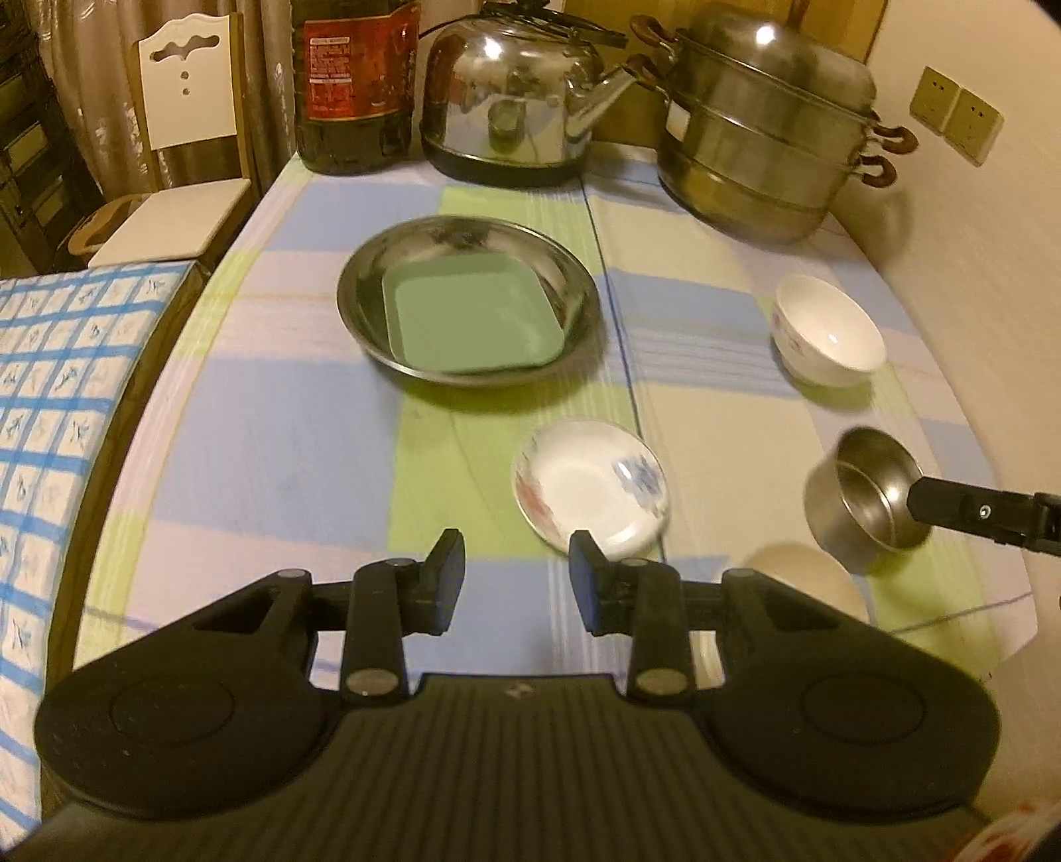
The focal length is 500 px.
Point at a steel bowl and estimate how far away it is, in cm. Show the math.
Location: (569, 288)
Endpoints: (337, 301), (599, 301)
Apparent size = 599 − 337 = 262 px
Actual size ≈ 21.4 cm
Distance = focal length × actual size ÷ apparent size = 500 × 21.4 ÷ 262 = 40.8 cm
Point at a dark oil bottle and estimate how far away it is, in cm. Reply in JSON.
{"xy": [355, 49], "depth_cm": 40.9}
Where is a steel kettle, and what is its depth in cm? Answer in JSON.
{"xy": [517, 88], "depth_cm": 47.3}
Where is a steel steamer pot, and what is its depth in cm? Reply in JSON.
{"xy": [771, 121], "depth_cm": 42.6}
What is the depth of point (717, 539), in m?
0.32
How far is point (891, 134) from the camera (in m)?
0.44
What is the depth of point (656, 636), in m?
0.07
